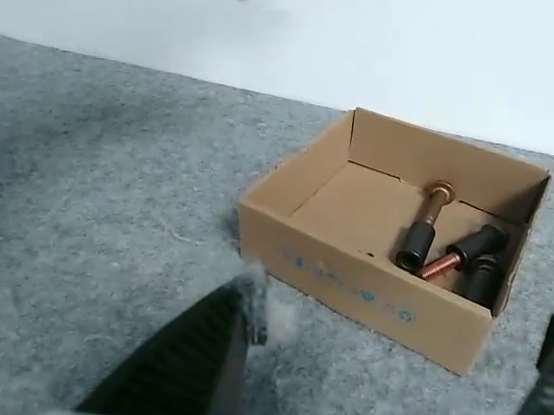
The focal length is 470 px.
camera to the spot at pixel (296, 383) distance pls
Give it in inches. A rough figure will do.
10 in

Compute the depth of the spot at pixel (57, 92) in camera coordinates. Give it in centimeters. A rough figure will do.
48 cm

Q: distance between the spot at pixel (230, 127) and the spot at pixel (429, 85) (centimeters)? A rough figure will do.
20 cm

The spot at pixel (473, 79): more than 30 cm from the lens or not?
Yes

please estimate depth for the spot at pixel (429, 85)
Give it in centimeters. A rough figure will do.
46 cm

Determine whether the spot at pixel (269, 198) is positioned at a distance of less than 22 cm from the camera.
No

